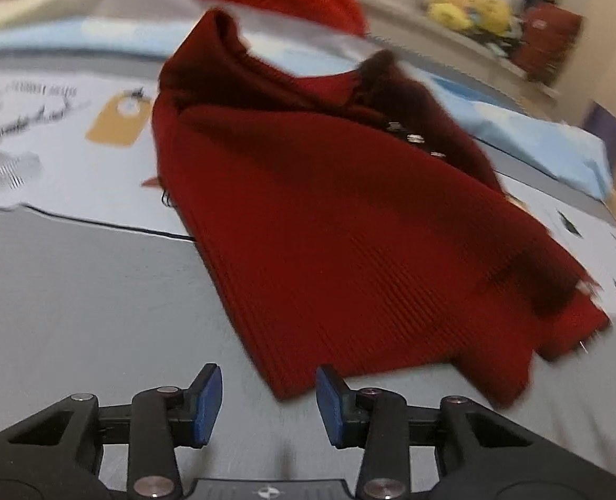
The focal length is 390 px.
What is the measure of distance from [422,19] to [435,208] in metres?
1.190

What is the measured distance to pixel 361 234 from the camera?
360mm

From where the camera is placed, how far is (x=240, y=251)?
316 millimetres

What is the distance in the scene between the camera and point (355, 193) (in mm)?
382

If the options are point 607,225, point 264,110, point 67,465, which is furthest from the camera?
point 607,225

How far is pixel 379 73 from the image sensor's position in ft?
1.509

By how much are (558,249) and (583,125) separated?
1.324m

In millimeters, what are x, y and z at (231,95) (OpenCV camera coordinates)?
(-86, -182, 427)

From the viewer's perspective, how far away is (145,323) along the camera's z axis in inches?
9.96

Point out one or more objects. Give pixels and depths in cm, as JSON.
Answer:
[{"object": "bed", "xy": [20, 295], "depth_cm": 22.9}]

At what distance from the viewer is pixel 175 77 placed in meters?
0.444

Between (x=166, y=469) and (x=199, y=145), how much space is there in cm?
37.8

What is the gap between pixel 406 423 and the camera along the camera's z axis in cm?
8.5

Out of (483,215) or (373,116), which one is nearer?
(483,215)

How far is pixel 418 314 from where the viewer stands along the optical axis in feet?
1.051

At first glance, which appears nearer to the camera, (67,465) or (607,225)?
(67,465)

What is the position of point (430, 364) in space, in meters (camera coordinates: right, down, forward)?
(0.104, 0.094, 0.307)

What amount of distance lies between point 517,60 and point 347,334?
5.307 ft
